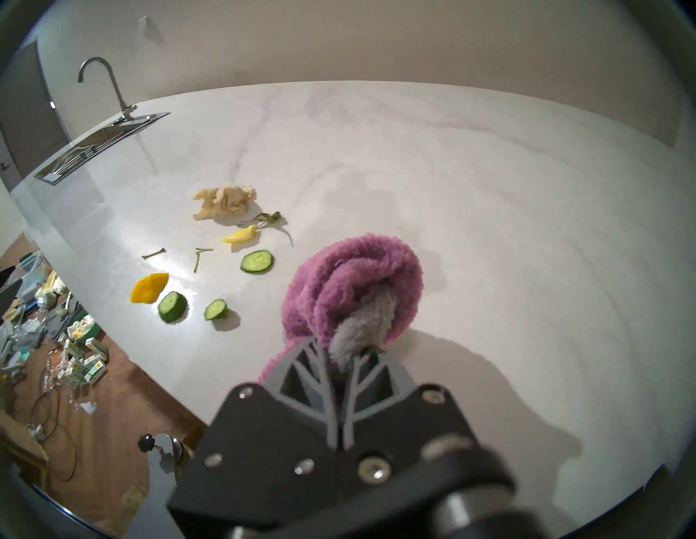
Which is farther away in this picture, the kitchen counter @ (180, 278) or pixel (517, 55)?
Answer:
Pixel (517, 55)
Estimate depth: pixel (264, 30).
Answer:
83.5 cm
Distance of the kitchen counter @ (180, 278) relative to pixel (264, 30)?
Answer:
107.2 cm
